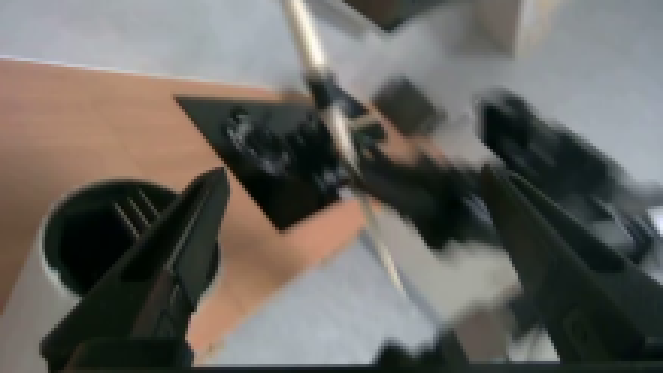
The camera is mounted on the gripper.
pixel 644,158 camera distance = 156 cm.
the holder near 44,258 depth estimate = 23 cm.
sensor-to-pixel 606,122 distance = 173 cm.
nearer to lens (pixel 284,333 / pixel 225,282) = Pixel 225,282.
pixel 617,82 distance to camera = 165 cm.
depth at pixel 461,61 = 187 cm.
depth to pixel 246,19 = 81 cm.
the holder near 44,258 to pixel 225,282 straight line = 36 cm.
